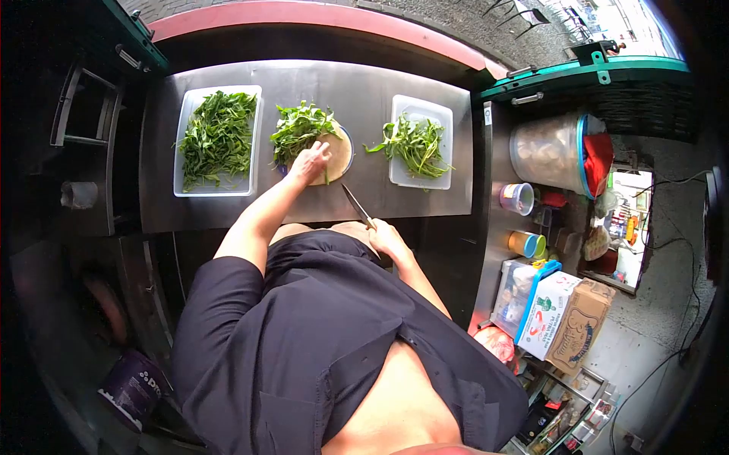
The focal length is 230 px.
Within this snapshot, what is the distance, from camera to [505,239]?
3.436 feet

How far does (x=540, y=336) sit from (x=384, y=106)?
1214 mm

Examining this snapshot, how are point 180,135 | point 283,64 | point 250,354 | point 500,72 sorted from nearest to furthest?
point 250,354, point 180,135, point 283,64, point 500,72

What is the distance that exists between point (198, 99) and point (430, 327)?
88.5 cm

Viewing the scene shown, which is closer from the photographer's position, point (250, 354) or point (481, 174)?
point (250, 354)

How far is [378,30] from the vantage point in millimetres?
695

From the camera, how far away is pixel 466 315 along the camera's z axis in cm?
112.5

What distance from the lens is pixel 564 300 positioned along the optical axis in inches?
27.22

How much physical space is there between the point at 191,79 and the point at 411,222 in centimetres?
159.0

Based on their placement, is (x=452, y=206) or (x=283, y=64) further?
(x=452, y=206)

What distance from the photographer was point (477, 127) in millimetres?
938

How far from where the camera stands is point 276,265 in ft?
1.64

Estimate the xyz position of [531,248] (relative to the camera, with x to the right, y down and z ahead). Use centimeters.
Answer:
(86.6, 11.4, 100.0)

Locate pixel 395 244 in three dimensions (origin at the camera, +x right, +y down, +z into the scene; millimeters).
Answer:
(71, 43, 570)

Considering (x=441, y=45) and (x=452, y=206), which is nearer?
(x=441, y=45)

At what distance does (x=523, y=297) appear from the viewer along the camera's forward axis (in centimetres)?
95.2

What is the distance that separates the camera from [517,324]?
38.15 inches

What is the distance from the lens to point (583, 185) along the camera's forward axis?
59.3 cm

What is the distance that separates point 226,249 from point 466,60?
120.3 centimetres

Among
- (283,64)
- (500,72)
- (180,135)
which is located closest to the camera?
(180,135)

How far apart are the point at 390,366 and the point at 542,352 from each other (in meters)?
1.09

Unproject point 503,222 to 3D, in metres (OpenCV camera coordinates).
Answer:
(0.689, -0.022, 1.036)

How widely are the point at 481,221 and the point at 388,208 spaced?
1.591 feet
